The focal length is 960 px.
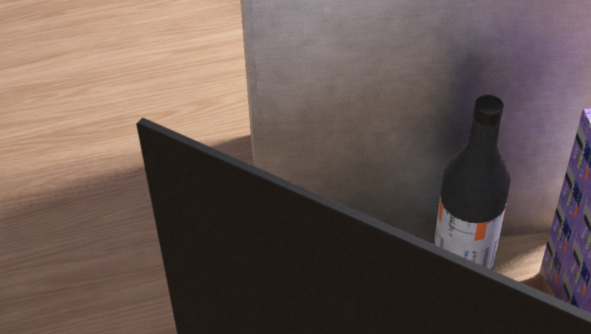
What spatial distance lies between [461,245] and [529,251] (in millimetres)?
168

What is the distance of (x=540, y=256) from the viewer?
1253mm

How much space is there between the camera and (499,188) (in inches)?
42.27

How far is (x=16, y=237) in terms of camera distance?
1292 millimetres

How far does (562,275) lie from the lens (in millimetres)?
1150

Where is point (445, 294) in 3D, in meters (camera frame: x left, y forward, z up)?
(-0.099, 0.638, -0.084)

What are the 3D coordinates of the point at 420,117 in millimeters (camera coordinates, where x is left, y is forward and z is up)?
(-142, 1098, 57)

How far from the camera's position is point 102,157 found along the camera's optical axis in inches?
54.77

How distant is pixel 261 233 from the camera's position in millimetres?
711

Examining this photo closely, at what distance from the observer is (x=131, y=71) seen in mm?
1519

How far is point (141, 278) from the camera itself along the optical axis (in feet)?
4.074

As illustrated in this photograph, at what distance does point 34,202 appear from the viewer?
1335 mm

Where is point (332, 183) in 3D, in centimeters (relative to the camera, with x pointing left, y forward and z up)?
(-4.5, 116.6, -2.0)

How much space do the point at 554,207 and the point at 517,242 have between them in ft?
0.225

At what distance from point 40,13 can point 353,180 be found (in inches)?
29.02
